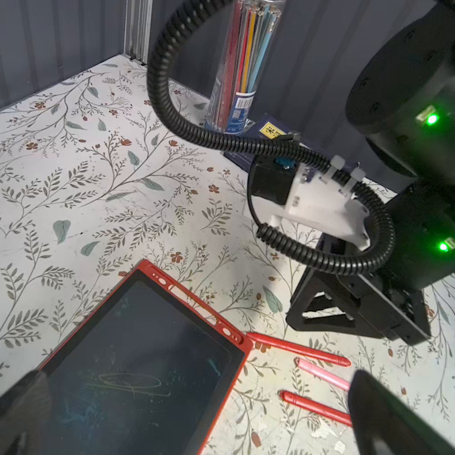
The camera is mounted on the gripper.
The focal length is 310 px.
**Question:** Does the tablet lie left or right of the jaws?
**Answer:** Left

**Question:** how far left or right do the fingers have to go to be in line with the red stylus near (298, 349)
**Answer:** 106 mm to the right

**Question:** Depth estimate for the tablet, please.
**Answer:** 271 mm

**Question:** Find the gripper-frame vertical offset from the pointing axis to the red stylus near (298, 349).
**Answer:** 175 mm down

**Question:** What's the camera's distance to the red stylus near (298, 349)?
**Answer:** 318 mm

